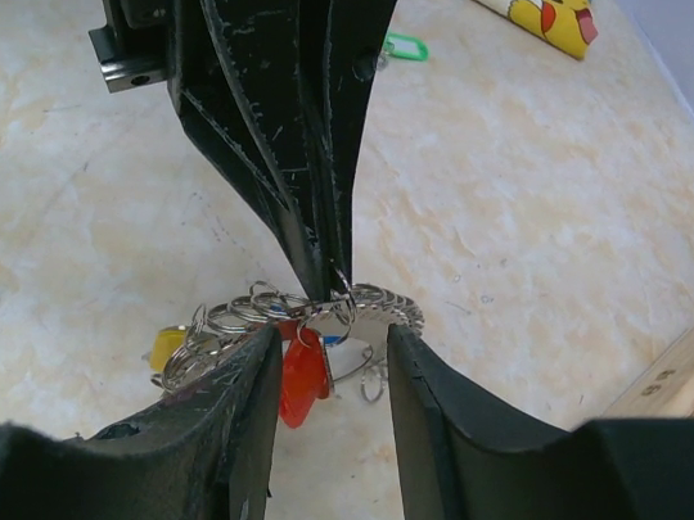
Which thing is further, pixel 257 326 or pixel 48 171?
pixel 48 171

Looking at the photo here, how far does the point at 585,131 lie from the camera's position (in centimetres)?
48.7

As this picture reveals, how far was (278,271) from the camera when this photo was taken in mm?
290

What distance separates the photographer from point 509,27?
20.54 inches

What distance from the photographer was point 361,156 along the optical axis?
35.7 cm

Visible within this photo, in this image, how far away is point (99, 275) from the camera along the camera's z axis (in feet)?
0.824

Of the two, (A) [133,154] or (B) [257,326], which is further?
(A) [133,154]

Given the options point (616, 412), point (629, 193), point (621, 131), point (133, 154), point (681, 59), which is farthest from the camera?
point (681, 59)

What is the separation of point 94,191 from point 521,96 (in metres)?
0.378

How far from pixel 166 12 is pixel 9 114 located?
0.203 metres

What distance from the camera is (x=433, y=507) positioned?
0.079m

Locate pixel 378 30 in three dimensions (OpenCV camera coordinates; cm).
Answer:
(0.8, -5.6, 12.2)

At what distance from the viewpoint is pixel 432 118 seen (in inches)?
16.01

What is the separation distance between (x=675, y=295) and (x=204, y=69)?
431 millimetres

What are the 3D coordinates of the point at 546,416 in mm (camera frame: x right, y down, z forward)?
(126, 99, 314)

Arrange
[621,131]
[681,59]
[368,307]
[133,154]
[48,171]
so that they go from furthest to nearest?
[681,59]
[621,131]
[133,154]
[48,171]
[368,307]

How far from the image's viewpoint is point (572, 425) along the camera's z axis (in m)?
0.319

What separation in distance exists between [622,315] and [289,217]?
33.2cm

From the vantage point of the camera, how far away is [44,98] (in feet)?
0.935

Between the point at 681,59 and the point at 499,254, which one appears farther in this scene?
the point at 681,59

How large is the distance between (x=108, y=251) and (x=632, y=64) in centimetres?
62.0

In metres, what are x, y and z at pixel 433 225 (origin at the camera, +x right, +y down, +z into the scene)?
(0.061, -0.024, 0.353)

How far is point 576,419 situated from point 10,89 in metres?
0.392
